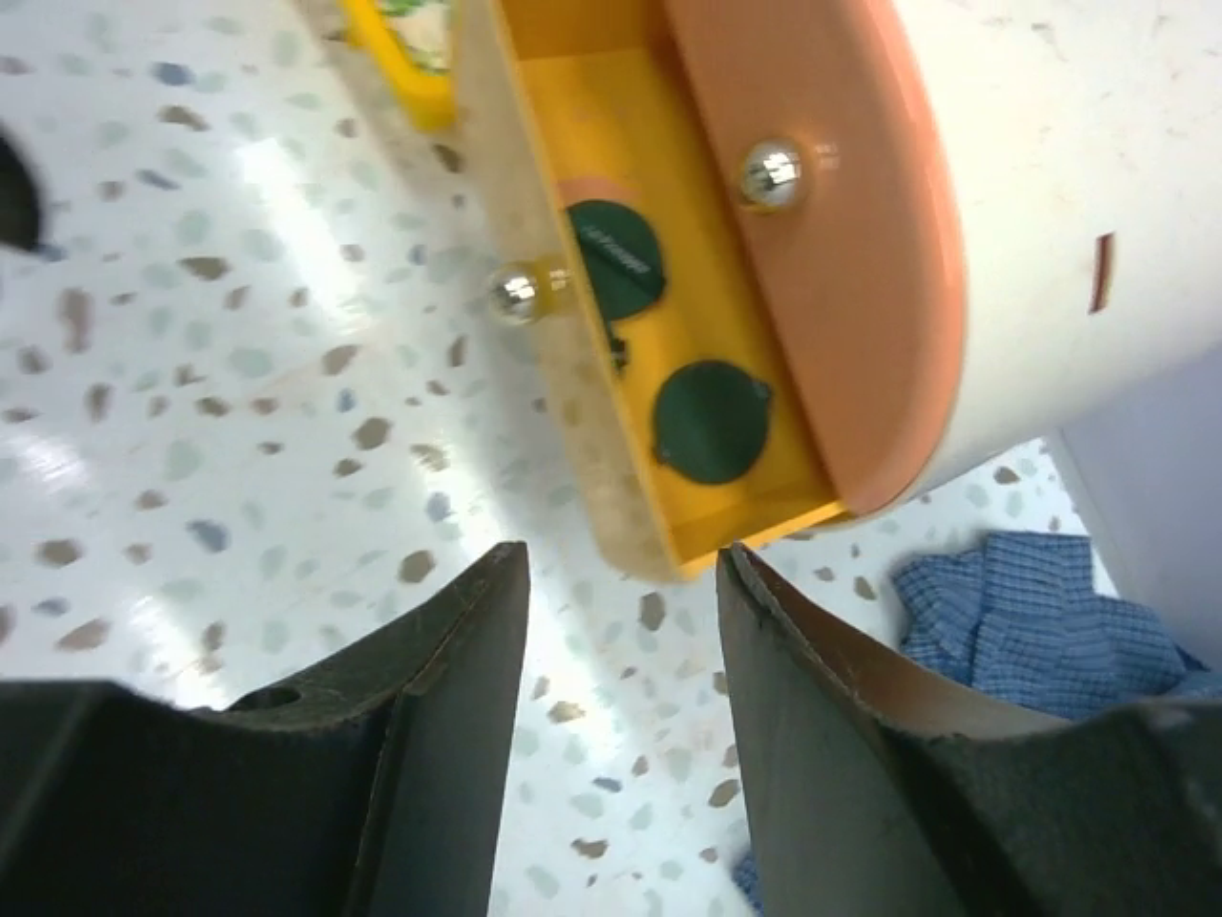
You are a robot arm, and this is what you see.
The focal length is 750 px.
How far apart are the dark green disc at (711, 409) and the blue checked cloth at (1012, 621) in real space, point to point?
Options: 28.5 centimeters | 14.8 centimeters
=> 28.5 centimeters
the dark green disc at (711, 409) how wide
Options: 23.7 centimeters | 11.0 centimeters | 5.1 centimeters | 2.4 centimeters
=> 5.1 centimeters
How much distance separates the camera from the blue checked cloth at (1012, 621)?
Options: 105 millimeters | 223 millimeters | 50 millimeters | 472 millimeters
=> 472 millimeters
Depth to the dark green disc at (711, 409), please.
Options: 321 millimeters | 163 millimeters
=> 321 millimeters
